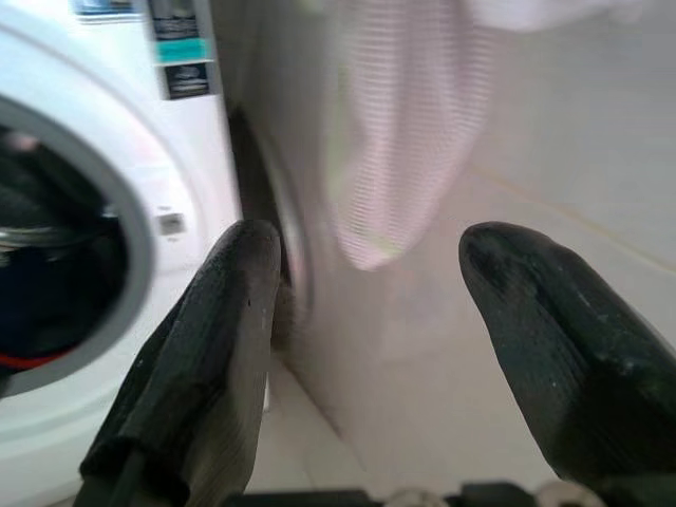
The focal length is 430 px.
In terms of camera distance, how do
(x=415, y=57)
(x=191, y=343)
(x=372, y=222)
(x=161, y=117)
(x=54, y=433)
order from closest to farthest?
(x=191, y=343)
(x=415, y=57)
(x=372, y=222)
(x=161, y=117)
(x=54, y=433)

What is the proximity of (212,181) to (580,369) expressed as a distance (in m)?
0.426

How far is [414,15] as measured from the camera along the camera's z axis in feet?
0.696

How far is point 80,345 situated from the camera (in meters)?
0.492

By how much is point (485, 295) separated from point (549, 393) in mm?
26

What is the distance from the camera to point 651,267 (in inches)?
7.82

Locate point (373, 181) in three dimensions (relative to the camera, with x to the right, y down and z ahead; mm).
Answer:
(24, -40, 273)

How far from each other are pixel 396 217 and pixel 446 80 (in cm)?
9.2

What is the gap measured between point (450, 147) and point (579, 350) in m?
0.202

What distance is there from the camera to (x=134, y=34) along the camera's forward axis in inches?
13.74

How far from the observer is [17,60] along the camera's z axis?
1.081ft

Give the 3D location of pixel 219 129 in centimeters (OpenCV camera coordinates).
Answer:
(-11.5, -11.3, 42.1)

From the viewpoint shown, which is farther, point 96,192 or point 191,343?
point 96,192

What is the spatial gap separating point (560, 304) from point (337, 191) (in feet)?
0.827

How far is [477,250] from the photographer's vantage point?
0.299 feet

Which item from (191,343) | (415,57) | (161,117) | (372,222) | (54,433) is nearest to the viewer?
(191,343)

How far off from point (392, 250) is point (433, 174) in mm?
71

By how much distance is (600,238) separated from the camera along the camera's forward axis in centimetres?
21.6

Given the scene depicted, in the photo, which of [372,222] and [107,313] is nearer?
[372,222]

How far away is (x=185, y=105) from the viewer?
39.4 cm

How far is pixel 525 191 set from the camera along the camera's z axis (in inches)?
9.62

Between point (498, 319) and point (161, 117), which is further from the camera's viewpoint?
point (161, 117)

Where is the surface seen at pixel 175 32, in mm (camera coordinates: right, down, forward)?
(-137, -181, 363)
